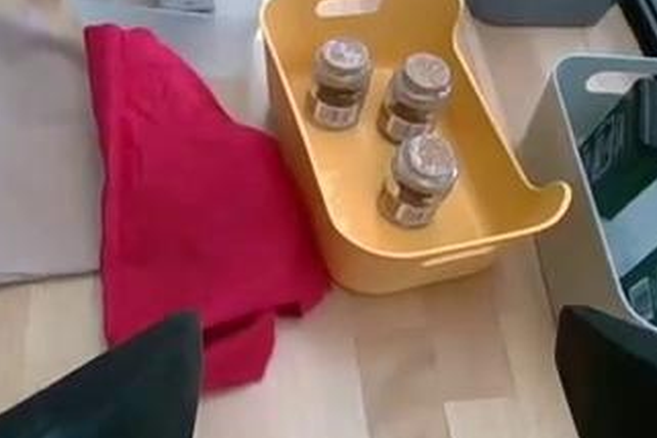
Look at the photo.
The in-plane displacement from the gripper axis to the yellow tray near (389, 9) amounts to 0.044 metres right and 0.038 metres up.
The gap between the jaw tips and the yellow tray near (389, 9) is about 0.382 metres.
